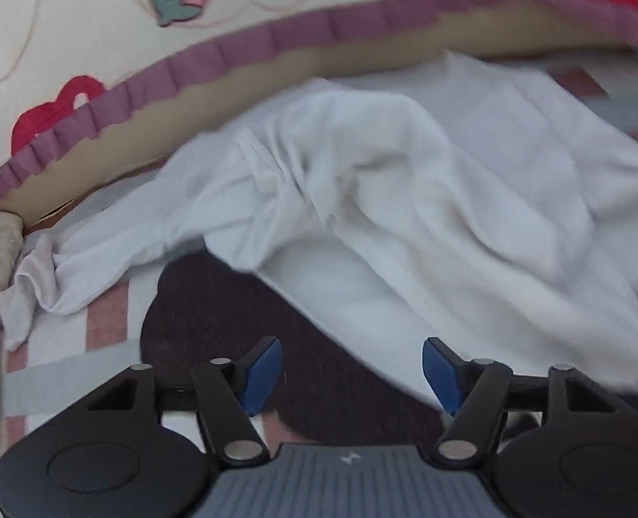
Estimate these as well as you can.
Give me the range from the camera to the point at x=449, y=477. Give it in cm.
5.3 centimetres.
Given the point at x=67, y=223 and the point at x=635, y=271, return the one closer to the camera.
The point at x=635, y=271.
Give the depth of the point at x=185, y=262 relative to the camera. Give it in cm.
34.5 centimetres.
Answer this for the image: the point at x=298, y=355 closer to the camera than the point at x=207, y=202?
Yep.
What is the direct line distance between the point at x=298, y=355 and the point at x=185, y=262? Give it in cm.
15.3 centimetres.
Give an estimate of the distance between the point at x=207, y=202 and the point at x=228, y=325. Give it in cm.
11.7 centimetres.
